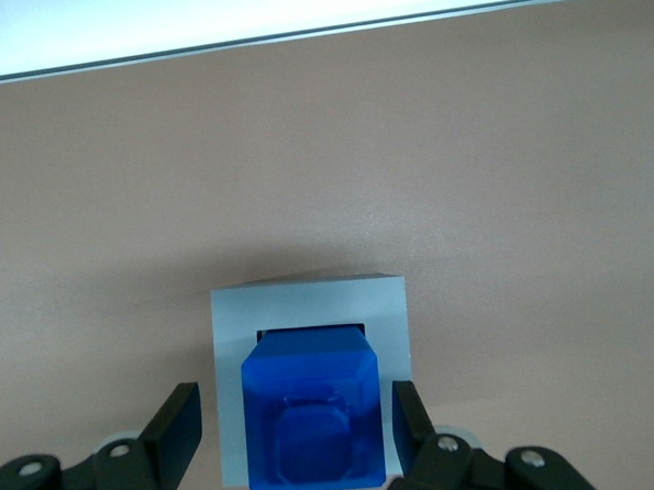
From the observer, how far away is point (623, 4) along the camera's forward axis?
0.292 meters

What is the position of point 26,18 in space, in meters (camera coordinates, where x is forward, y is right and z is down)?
(0.285, -0.205, -0.155)

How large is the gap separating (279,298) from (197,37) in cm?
20.3

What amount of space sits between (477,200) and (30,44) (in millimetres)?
322

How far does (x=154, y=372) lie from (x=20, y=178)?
15.6cm

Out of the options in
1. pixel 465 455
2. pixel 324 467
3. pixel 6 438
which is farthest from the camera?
pixel 6 438

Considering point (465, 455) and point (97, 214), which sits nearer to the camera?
point (465, 455)

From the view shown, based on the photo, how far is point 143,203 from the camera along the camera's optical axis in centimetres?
27.6

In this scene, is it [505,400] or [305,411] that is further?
[505,400]

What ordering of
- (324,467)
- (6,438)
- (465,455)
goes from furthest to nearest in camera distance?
1. (6,438)
2. (324,467)
3. (465,455)

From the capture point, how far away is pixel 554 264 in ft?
0.920

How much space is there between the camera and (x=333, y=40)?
28.6 centimetres

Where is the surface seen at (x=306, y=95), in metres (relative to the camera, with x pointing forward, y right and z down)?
(0.283, -0.014, -0.101)

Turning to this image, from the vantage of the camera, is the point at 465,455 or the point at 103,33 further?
the point at 103,33

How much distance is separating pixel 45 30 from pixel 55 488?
30.6cm

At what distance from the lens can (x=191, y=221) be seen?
27.6 cm

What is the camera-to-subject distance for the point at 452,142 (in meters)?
0.283

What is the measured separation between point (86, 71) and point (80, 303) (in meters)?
0.155

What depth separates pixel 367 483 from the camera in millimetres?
137

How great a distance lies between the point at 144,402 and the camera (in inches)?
10.59

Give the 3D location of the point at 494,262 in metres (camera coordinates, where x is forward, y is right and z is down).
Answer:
(0.279, 0.110, 0.011)

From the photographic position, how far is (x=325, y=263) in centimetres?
27.7

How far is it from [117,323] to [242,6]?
230 mm
